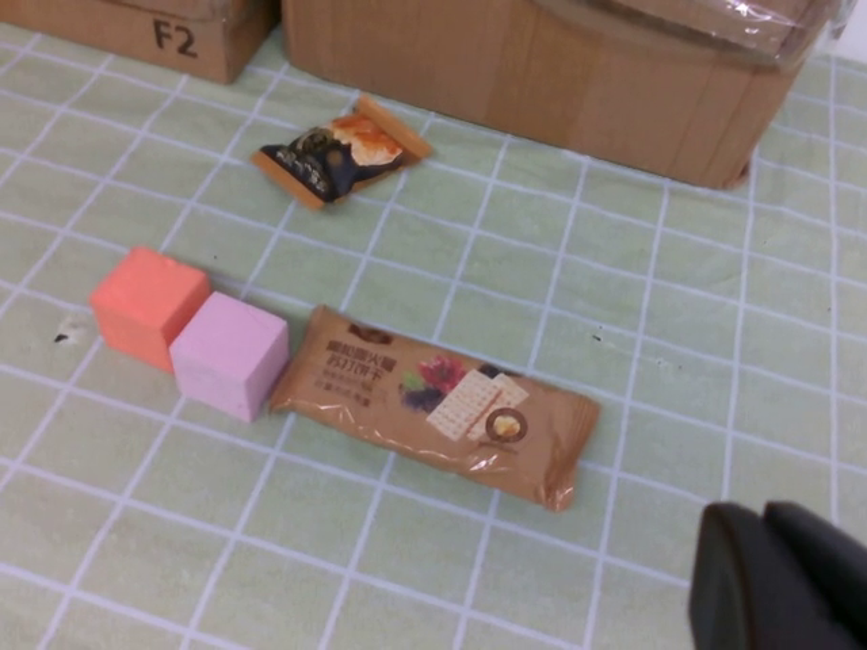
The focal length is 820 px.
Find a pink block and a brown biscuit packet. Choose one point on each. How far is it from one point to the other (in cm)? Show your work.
Pink block: pixel (230, 355), depth ≈ 34.1 cm
Brown biscuit packet: pixel (470, 419), depth ≈ 35.4 cm
Offset across the image ≈ 10.4 cm
Depth offset = 35.4 - 34.1 = 1.3 cm
Straight-line distance = √(offset across the image² + depth offset²) = √(10.4² + 1.3²) = 10.5 cm
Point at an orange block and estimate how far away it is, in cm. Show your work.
Pixel: (149, 298)
Edges: (123, 351), (168, 257)
Span in the image = √((168 - 123)² + (351 - 257)²) = 104 px
Real span ≈ 4.7 cm
Distance from the camera = focal length × real span / span in the image = 820 × 4.7 / 104 = 37.1 cm
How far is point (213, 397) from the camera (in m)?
0.36
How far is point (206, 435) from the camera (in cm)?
35.5
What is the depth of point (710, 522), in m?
0.11
